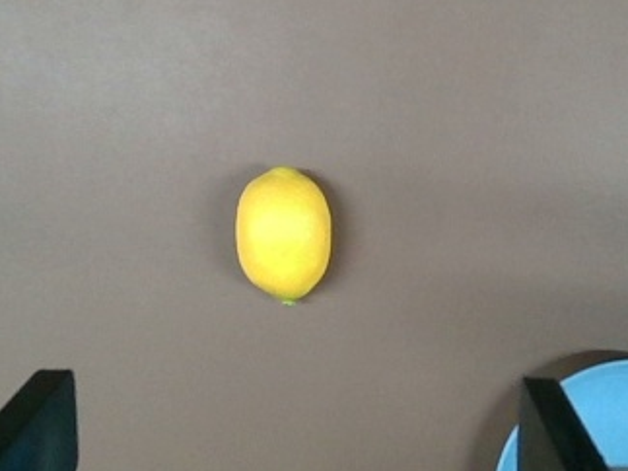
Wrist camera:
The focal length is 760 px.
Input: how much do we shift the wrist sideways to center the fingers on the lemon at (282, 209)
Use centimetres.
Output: Left by 3.1 centimetres.
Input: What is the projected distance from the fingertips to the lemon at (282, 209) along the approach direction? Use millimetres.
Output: 320 millimetres.
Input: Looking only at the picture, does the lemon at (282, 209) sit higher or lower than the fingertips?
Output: Higher.
